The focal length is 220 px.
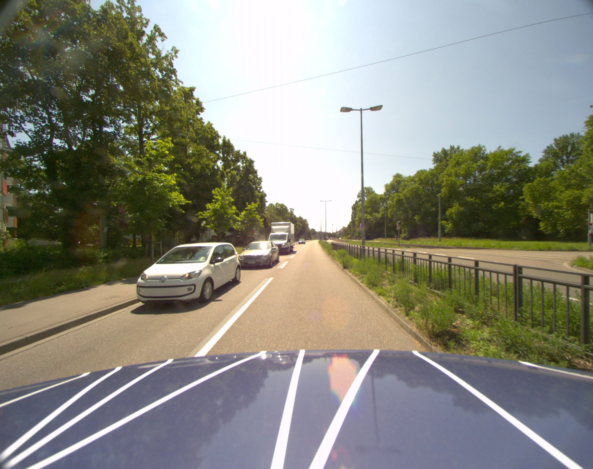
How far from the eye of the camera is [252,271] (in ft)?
38.3

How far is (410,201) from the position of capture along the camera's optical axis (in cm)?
6466

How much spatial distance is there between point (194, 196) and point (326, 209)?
971 inches

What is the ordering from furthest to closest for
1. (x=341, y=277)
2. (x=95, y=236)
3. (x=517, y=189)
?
1. (x=517, y=189)
2. (x=95, y=236)
3. (x=341, y=277)

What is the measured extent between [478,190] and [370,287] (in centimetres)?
6123

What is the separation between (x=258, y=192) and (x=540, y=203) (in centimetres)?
4913

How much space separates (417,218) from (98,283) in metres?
66.6

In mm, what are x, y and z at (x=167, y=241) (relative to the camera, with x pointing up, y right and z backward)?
(-561, -10573, -18283)

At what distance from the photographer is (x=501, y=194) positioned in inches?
1797

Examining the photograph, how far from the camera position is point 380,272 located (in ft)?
24.5

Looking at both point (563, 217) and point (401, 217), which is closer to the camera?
point (563, 217)

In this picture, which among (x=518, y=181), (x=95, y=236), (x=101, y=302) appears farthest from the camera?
(x=518, y=181)

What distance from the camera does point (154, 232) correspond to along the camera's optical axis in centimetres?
1197

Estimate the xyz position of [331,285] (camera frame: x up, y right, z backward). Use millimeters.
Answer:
(-1778, 1246, -7628)

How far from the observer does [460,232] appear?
6302 centimetres

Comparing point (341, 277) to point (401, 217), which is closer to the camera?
point (341, 277)

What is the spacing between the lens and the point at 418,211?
64179 mm

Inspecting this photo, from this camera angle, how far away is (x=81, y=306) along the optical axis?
18.0ft

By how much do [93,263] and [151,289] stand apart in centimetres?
1024

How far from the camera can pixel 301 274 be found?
9920 mm

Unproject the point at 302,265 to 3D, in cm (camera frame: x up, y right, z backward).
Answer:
(-187, 35, -1322)

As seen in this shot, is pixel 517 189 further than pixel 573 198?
Yes

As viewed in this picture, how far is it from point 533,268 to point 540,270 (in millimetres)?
788
